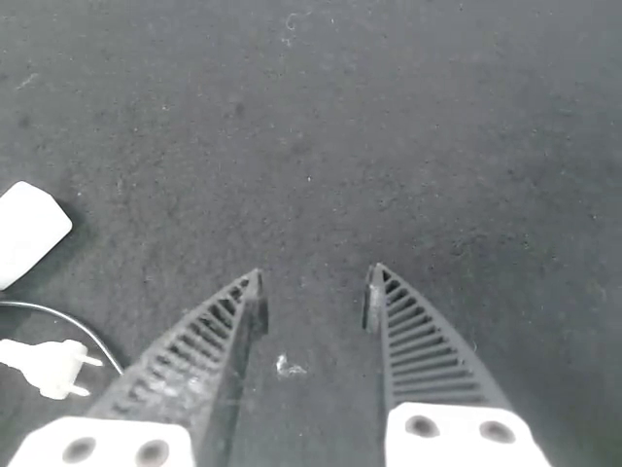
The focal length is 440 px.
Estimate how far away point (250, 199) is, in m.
0.219
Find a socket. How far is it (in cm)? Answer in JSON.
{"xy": [28, 233], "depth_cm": 22.3}
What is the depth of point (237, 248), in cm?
20.9
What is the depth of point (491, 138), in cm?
21.1
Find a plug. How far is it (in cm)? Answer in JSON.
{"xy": [49, 368], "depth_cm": 19.0}
